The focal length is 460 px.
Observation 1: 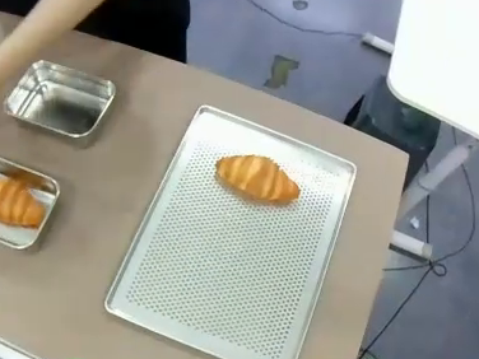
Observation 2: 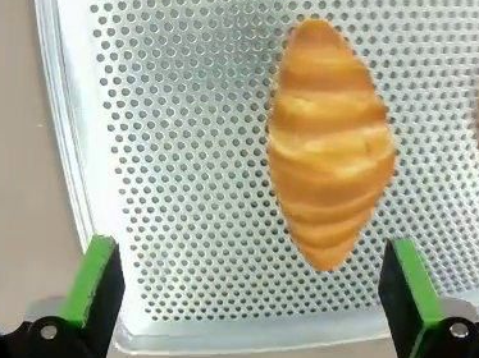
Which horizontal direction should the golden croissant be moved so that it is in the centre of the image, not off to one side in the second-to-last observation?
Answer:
Right.
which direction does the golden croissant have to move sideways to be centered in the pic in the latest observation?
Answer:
Left.
